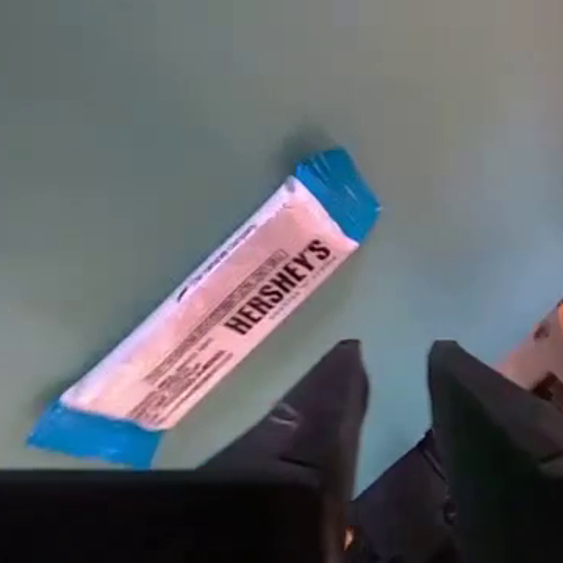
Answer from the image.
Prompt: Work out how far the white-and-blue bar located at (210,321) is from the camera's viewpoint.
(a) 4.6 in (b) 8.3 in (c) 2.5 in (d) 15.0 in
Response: a

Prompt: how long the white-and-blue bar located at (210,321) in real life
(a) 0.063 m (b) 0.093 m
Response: b

